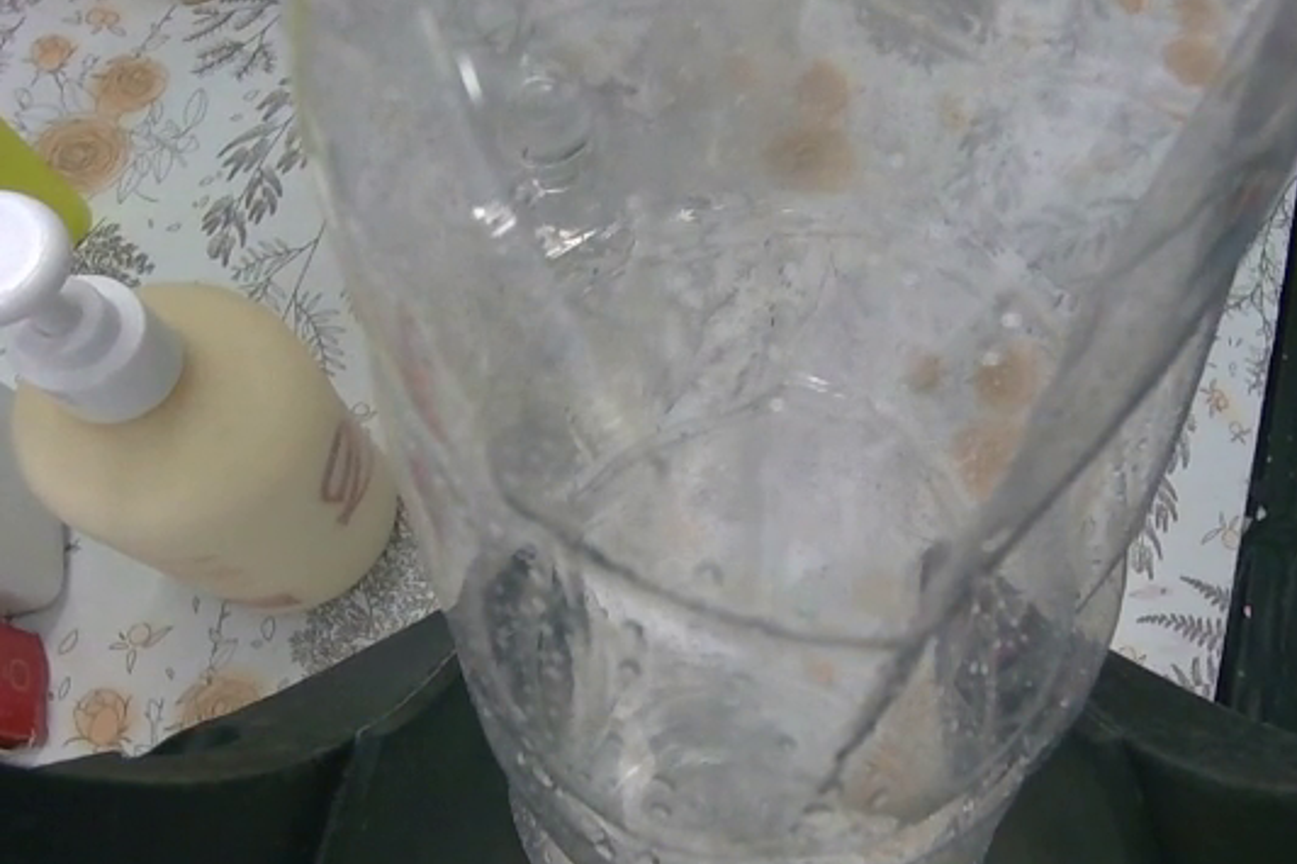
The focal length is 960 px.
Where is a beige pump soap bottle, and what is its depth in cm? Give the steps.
Position in the image: (181, 429)
Edge pixels: (106, 541), (231, 293)
Size in pixels = √((231 − 106)² + (541 − 293)²) = 278 px
Physical size ≈ 7.3 cm
Depth = focal length × physical size / size in pixels = 960 × 7.3 / 278 = 25.2 cm
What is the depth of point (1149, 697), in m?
0.087
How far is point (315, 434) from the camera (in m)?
0.270
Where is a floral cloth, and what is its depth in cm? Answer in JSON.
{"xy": [149, 96], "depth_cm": 41.5}
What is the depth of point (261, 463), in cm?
25.2
